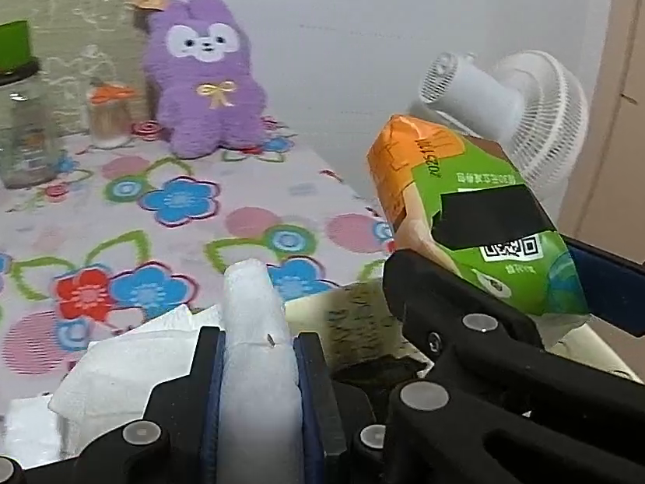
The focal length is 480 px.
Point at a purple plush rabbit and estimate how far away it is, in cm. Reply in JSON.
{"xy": [212, 104], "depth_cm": 54.6}
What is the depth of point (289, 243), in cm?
42.4
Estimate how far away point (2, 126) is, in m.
0.47
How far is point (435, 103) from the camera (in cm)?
67.4
